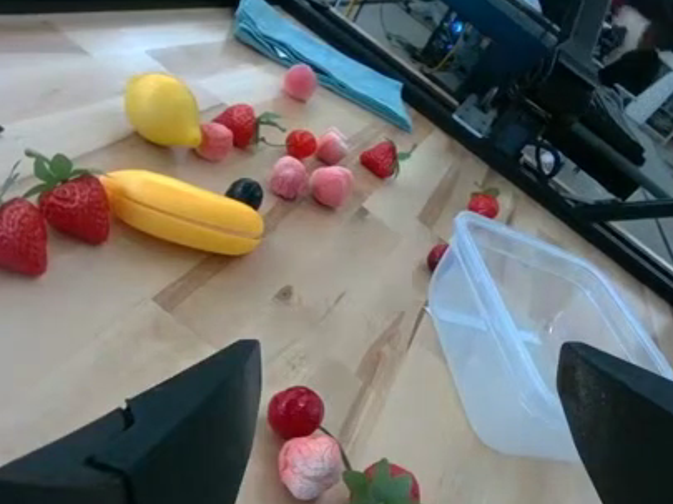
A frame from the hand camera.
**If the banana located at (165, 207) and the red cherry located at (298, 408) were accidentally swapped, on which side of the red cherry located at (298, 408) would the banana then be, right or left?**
right

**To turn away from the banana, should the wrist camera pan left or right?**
right

